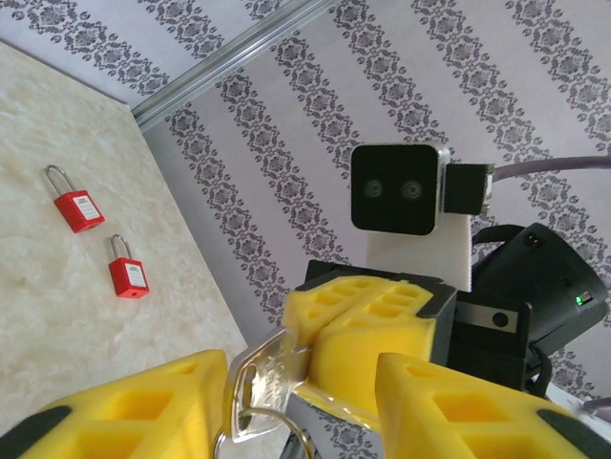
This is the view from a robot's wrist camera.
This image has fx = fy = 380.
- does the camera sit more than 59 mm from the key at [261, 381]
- Yes.
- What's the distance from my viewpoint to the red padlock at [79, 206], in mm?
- The depth is 442 mm.
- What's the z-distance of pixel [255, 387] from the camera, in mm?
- That's 82 mm.
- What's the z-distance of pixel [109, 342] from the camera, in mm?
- About 405 mm.
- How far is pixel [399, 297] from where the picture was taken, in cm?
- Close to 13.3 cm.
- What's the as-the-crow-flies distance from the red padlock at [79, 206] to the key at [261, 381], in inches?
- Just about 17.4 in.
